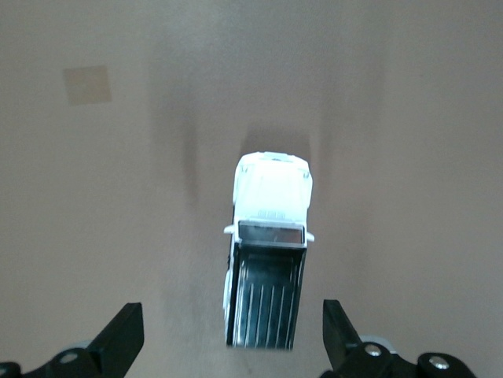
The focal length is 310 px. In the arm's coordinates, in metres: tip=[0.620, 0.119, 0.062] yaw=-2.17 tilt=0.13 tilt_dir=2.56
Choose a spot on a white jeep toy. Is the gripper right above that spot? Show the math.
White jeep toy: pixel (266, 260)
Going straight down, the gripper lands at: (236, 291)
Error right in the picture ≈ 0.019 m
Error up in the picture ≈ 0.019 m
Picture right, in the arm's axes = (cos(yaw), sin(yaw)) = (cos(-2.17), sin(-2.17)) = (-0.564, -0.826)
Picture up, in the arm's axes = (-sin(yaw), cos(yaw)) = (0.826, -0.564)
Move = error right × picture right + error up × picture up = 0.019 × (-0.564, -0.826) + 0.019 × (0.826, -0.564) = (0.005, -0.026) m
Target = tip + move = (0.620, 0.119) + (0.005, -0.026) = (0.625, 0.093) m
Length of the move = √(0.005² + (-0.026)²) = 0.026 m
Lined up (within 0.02 m)? 0.026 ≥ 0.02, so no
